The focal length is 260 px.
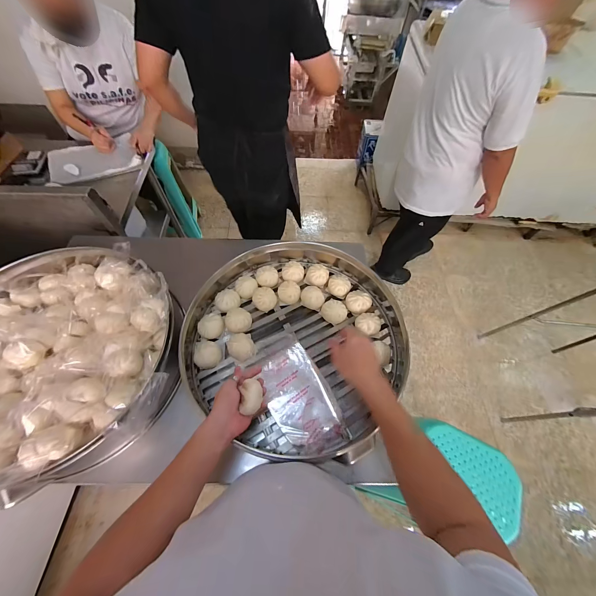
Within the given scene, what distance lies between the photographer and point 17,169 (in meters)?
1.113

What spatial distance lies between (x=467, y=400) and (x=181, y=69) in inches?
82.86

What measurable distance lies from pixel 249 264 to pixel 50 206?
27.48 inches

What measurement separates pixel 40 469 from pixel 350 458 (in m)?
0.589

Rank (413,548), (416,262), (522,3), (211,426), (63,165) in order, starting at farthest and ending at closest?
(416,262), (63,165), (522,3), (211,426), (413,548)

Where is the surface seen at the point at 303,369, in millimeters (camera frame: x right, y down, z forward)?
(15, 184, 667)

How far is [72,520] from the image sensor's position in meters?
1.161

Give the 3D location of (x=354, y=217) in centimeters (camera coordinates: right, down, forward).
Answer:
(51.6, -74.1, 237.5)

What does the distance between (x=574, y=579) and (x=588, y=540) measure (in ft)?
0.631

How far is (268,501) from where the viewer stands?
342mm

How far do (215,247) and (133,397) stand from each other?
2.201 feet

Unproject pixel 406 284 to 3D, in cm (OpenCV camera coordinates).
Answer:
(85.2, -10.6, 202.7)

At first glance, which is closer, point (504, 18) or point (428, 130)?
point (504, 18)

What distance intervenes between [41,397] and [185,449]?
365 mm

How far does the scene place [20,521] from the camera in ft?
2.733

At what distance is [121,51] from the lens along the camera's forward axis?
1.148m

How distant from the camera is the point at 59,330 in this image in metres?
0.631

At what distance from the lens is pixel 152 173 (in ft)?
4.291

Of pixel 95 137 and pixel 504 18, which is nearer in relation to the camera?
pixel 504 18

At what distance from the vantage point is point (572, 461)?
1.438 meters

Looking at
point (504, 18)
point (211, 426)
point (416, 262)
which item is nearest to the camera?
point (211, 426)

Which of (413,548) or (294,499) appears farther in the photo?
(294,499)

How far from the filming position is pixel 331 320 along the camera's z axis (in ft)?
2.419
